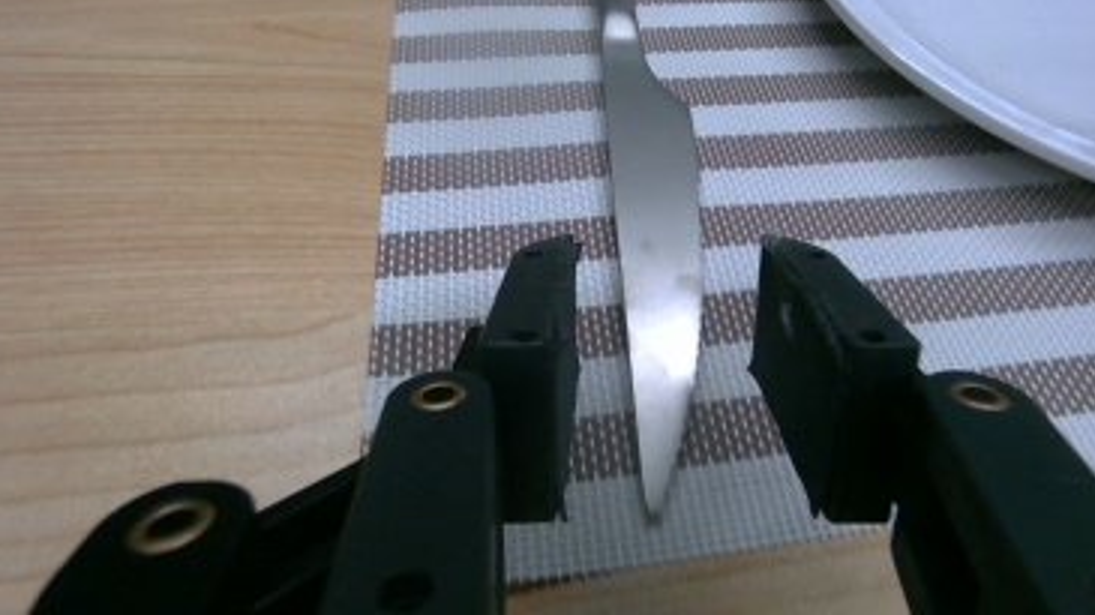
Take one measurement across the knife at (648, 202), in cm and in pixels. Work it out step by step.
Actual size ≈ 1.9 cm
Edges: (613, 206), (697, 197)
Size in the image = √((697 − 613)² + (206 − 197)²) = 84 px
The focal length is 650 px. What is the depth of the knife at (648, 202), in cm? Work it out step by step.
Depth = focal length × actual size ÷ size in the image = 650 × 1.9 ÷ 84 = 14.7 cm
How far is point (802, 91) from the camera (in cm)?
17.3
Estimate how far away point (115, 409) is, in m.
0.113
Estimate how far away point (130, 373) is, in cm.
11.7
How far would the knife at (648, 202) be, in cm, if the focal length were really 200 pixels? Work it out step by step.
Depth = focal length × actual size ÷ size in the image = 200 × 1.9 ÷ 84 = 4.5 cm
